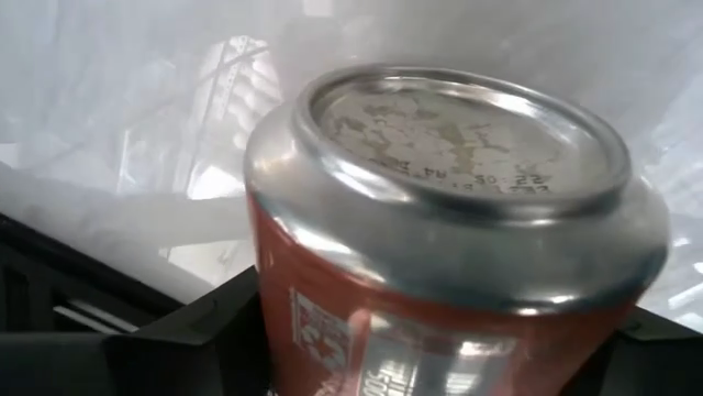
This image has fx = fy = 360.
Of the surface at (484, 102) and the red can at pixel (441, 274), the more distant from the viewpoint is the surface at (484, 102).
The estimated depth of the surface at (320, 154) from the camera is 0.06 m.
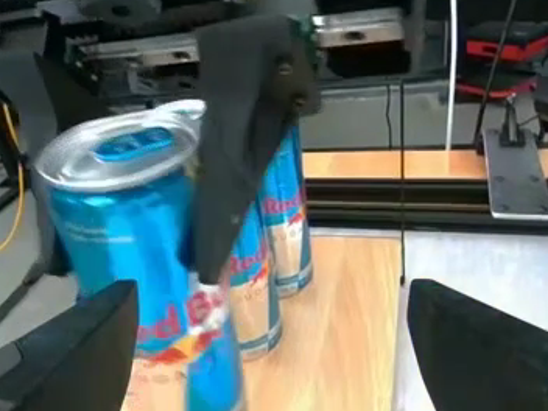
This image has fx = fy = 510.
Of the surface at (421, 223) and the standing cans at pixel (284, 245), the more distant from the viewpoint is the surface at (421, 223).
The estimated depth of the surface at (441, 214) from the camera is 0.50 m.
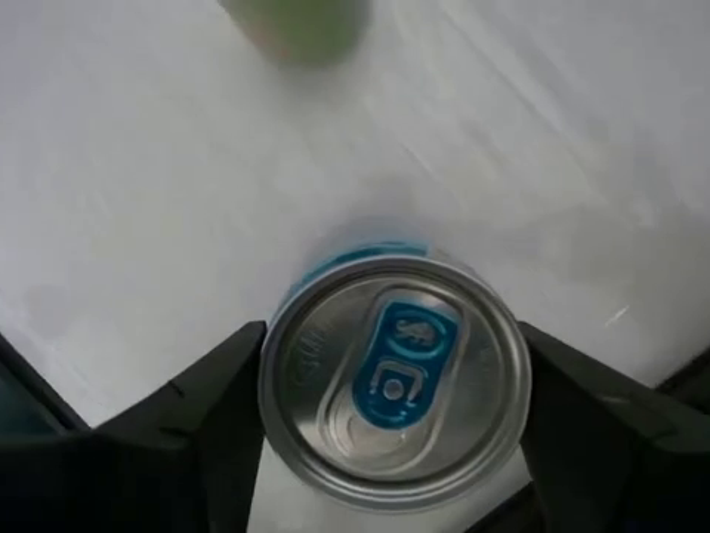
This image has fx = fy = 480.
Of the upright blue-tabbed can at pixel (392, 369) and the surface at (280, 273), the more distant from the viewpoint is the surface at (280, 273).
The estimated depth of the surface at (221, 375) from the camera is 0.08 m.
